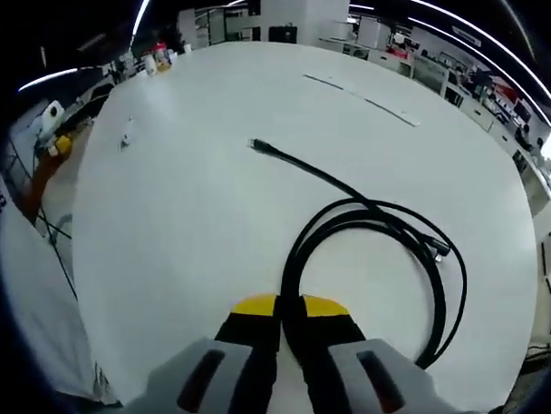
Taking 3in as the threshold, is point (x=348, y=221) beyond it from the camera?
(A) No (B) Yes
B
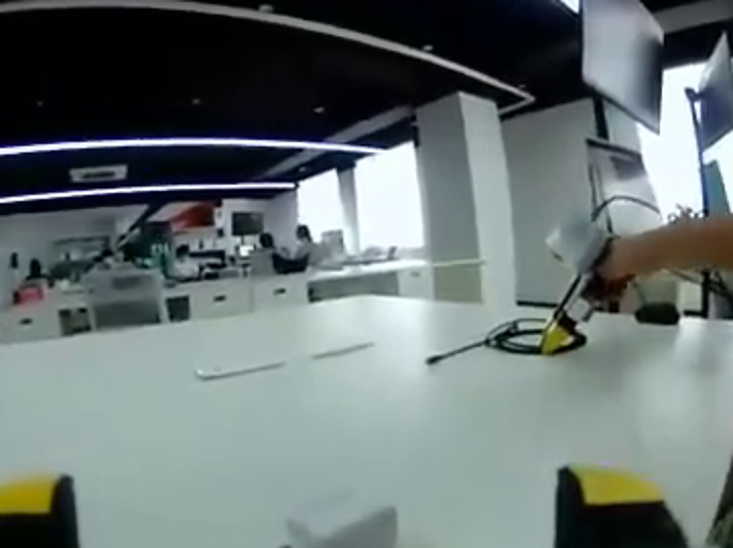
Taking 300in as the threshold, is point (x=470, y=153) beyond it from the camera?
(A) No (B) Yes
A
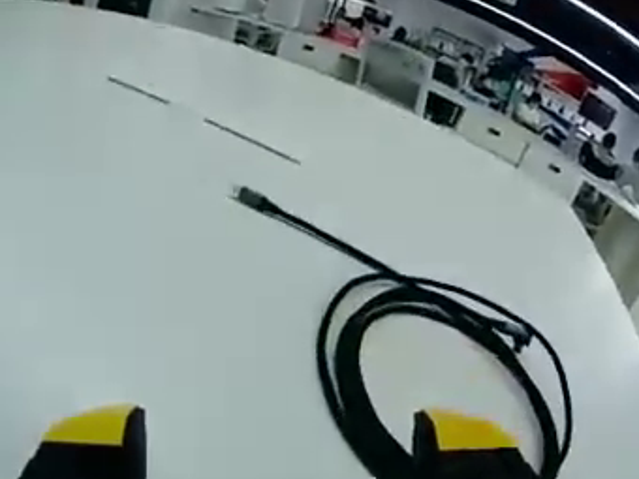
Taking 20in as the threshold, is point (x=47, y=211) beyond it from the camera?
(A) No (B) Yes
A
